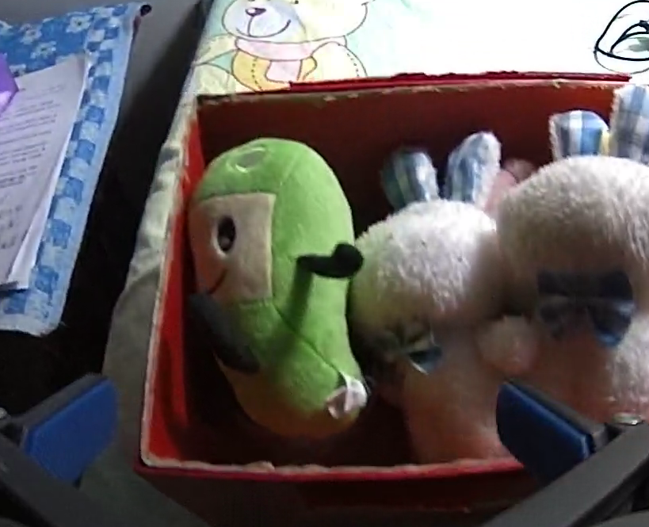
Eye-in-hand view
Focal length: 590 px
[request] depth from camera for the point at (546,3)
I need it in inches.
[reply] 21.7
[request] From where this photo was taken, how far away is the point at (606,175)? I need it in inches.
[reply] 8.0
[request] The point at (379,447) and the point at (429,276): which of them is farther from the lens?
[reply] point at (379,447)
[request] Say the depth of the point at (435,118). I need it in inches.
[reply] 11.8
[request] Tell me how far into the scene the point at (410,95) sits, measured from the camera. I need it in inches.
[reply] 11.4
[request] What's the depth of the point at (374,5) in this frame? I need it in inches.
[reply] 21.9
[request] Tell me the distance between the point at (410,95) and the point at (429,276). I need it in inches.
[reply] 4.1
